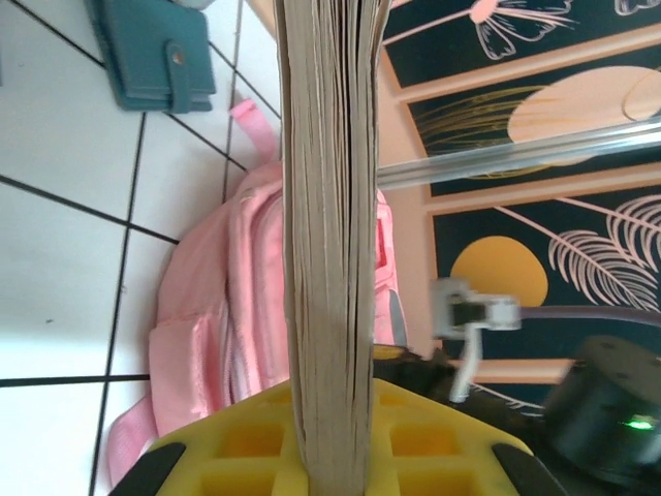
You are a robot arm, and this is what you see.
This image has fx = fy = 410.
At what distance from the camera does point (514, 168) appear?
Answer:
Its depth is about 85.2 centimeters.
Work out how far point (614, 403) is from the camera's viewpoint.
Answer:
Maybe 21.1 centimeters.
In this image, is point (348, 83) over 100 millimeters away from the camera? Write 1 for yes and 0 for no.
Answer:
0
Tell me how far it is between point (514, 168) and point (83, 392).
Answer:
Looks like 85.4 centimeters.
